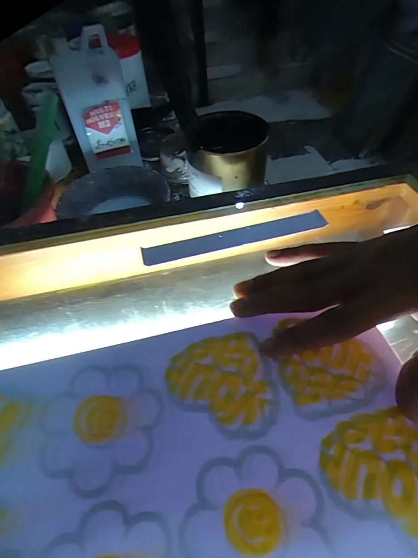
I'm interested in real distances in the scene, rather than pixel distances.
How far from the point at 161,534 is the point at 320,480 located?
8.2 cm

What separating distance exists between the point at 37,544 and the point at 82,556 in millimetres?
23

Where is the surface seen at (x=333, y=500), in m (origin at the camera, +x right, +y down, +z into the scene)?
(0.061, 0.109, 0.159)

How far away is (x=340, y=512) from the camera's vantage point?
156 millimetres

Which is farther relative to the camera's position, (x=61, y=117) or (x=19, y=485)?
(x=61, y=117)

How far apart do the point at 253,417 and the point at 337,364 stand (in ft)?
0.210

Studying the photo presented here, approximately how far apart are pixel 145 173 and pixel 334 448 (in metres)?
0.449

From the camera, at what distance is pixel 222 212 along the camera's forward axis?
0.998 feet

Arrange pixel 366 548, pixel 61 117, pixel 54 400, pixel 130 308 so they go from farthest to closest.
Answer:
pixel 61 117 > pixel 130 308 > pixel 54 400 > pixel 366 548

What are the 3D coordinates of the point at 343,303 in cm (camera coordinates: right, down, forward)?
(8.4, 1.6, 20.3)

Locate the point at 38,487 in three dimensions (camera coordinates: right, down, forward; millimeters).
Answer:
(-87, 107, 166)

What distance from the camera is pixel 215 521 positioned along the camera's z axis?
15.6cm

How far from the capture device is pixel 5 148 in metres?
0.506

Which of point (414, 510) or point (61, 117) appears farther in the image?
point (61, 117)

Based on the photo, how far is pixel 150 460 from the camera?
6.84 inches

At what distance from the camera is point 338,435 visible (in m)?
0.179

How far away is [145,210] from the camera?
307mm

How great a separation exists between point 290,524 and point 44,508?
12.0 cm

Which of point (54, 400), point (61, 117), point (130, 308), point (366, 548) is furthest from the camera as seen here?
point (61, 117)

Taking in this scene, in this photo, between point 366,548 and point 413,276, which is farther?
point 413,276

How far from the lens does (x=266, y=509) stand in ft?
0.520

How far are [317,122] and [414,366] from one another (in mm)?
2586

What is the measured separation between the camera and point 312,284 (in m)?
0.219
